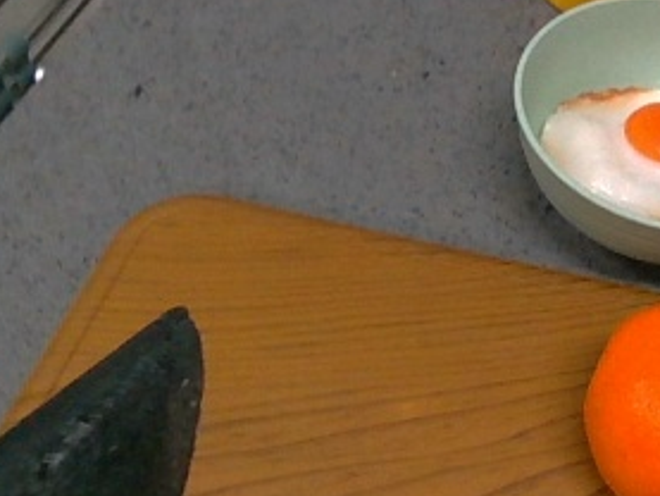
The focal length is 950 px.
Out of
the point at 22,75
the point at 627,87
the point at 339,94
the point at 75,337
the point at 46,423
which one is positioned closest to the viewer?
the point at 46,423

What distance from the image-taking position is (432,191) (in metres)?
0.41

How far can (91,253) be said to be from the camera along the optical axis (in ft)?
1.33

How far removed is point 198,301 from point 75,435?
11.49 inches

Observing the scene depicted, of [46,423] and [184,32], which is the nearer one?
[46,423]

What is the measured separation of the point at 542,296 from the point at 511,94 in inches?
5.01

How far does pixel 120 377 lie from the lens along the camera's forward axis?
9.0 centimetres

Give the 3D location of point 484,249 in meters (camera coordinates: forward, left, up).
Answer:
(0.396, -0.065, 0.000)

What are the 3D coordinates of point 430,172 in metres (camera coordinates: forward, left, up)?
(0.422, -0.045, 0.033)

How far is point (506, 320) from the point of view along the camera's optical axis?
359 millimetres

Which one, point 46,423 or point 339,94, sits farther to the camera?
point 339,94

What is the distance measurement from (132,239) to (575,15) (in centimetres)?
20.7

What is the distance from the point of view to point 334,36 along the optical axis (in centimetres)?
48.3

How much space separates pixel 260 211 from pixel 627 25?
7.11 inches

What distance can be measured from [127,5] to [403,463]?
0.30 m

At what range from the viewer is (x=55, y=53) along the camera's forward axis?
19.24 inches

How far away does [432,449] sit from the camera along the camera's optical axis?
13.08 inches

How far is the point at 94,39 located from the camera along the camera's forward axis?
0.49 metres

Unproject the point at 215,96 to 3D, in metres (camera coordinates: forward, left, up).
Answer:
(0.462, 0.053, 0.072)

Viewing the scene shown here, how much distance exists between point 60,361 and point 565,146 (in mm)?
211

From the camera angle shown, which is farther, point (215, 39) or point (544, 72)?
point (215, 39)

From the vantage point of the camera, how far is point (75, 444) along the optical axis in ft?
0.27

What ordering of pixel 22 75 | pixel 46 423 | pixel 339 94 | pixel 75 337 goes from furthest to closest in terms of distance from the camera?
pixel 22 75
pixel 339 94
pixel 75 337
pixel 46 423
